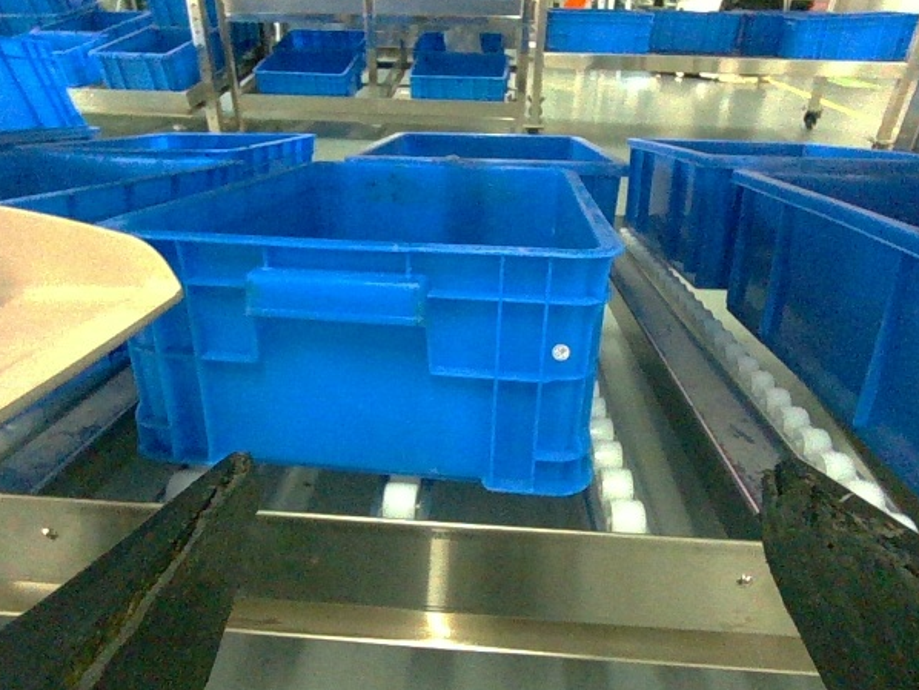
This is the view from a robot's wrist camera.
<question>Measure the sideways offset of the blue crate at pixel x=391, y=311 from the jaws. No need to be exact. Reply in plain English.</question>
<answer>My estimate is 4 centimeters to the left.</answer>
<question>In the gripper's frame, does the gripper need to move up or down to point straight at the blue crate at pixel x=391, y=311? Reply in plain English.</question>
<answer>It's down in the gripper's frame.</answer>
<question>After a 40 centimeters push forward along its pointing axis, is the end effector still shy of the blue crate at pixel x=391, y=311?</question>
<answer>No.</answer>
